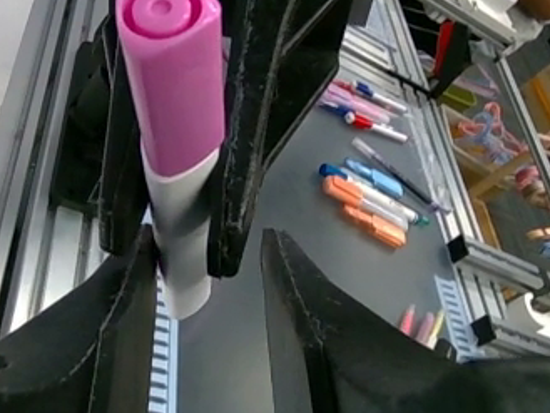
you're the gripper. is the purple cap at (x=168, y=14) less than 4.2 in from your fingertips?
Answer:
yes
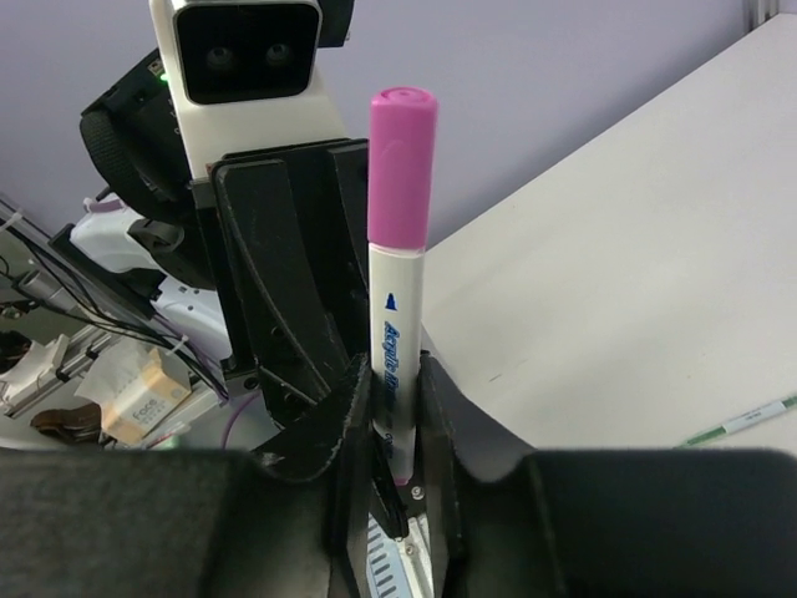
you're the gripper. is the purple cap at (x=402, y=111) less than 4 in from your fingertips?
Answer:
yes
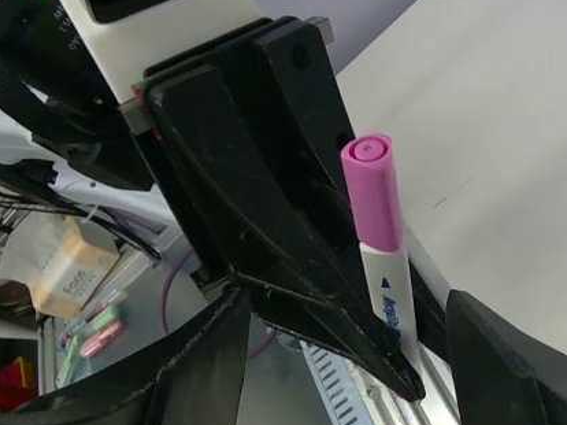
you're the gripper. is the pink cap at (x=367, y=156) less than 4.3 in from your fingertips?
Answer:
yes
